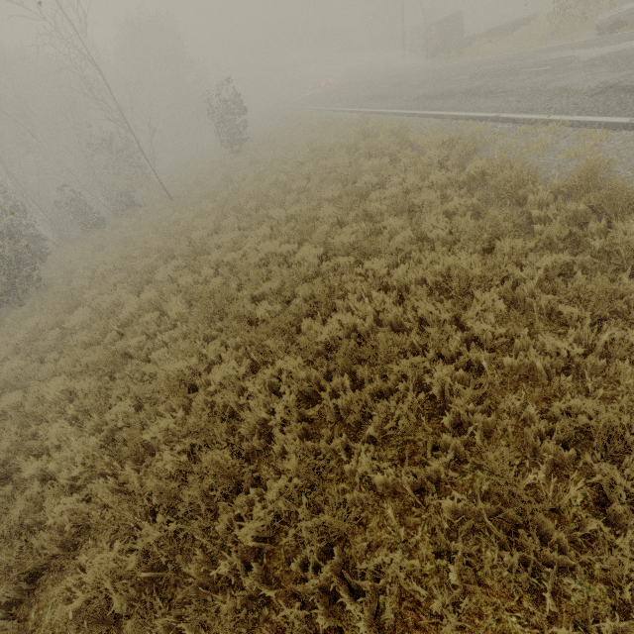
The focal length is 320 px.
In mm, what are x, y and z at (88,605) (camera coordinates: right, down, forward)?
(-2326, 2941, 3229)

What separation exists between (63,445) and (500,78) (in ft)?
61.6

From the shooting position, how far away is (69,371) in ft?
23.7

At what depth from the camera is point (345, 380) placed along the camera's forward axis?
446 centimetres

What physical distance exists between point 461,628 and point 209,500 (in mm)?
2812

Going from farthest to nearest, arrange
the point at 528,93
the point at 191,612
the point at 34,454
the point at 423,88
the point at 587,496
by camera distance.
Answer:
the point at 423,88, the point at 528,93, the point at 34,454, the point at 191,612, the point at 587,496

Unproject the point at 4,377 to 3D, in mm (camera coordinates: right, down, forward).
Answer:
(-7949, 1550, 8062)

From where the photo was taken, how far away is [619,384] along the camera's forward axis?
343 cm

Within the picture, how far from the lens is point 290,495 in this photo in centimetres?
365

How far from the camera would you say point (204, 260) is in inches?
406

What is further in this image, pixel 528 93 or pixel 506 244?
pixel 528 93

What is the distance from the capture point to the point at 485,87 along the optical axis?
13.1m

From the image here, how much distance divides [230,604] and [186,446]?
6.78 feet

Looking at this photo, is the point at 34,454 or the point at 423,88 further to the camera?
the point at 423,88

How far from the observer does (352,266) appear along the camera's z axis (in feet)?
22.4

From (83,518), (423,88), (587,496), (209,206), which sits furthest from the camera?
(423,88)

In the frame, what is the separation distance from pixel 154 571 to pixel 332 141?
54.4 ft

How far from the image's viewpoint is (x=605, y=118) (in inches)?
293

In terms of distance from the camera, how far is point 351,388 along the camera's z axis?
462 cm

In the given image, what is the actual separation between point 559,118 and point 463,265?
7.01 m

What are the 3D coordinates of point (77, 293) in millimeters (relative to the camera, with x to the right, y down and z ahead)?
(-8974, -873, 11891)

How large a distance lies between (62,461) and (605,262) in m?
8.91
